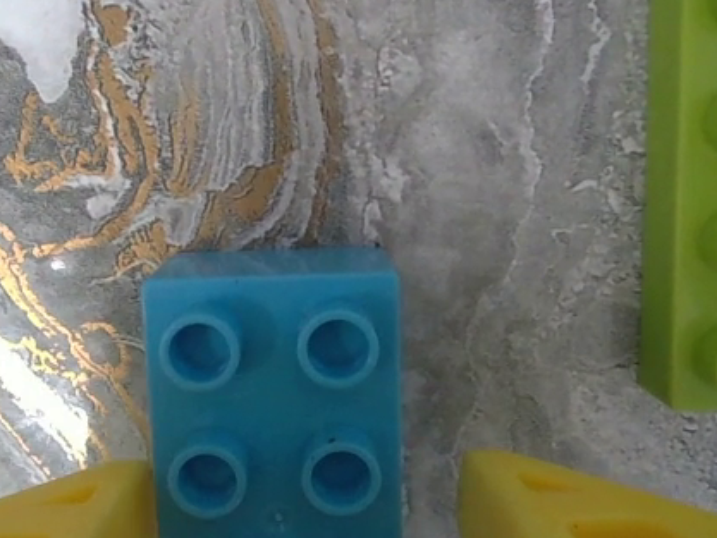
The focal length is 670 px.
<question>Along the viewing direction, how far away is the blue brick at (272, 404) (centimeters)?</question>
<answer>8.3</answer>
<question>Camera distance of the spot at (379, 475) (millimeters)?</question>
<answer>83</answer>
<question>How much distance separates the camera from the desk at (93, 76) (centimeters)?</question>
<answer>9.3</answer>
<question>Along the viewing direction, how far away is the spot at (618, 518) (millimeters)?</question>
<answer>76</answer>
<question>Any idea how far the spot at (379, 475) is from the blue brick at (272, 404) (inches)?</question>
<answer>0.6</answer>
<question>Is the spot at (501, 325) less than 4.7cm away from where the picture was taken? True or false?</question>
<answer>False</answer>
